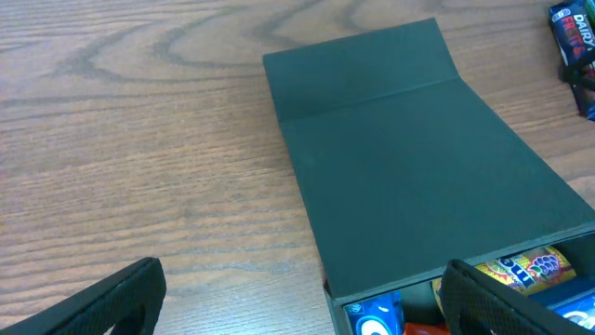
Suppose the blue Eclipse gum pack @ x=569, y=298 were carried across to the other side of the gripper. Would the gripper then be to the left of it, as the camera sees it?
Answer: No.
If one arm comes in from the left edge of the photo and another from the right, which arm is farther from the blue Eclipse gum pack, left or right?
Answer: Left.
